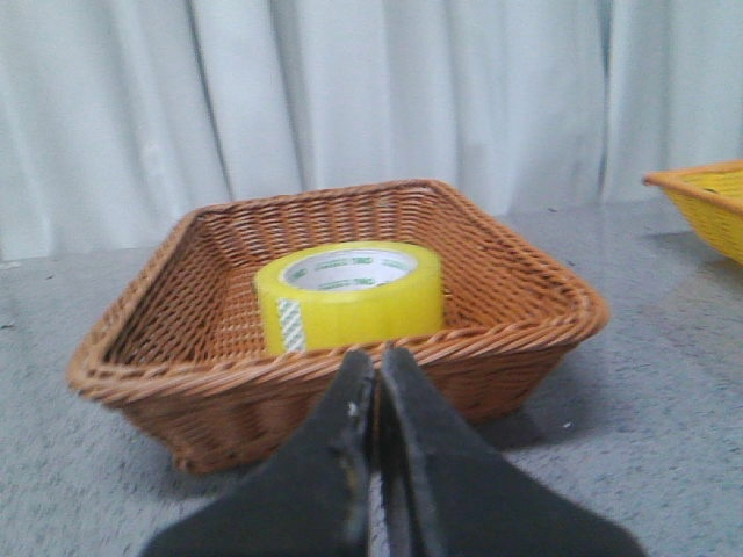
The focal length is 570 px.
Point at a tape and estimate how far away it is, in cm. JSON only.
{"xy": [333, 295], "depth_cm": 30.2}
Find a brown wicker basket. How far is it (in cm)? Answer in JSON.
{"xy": [174, 347], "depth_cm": 34.3}
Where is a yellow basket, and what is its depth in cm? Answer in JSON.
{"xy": [705, 192], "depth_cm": 42.6}
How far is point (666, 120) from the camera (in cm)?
67.7
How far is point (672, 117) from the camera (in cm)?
68.7
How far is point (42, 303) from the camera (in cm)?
52.8
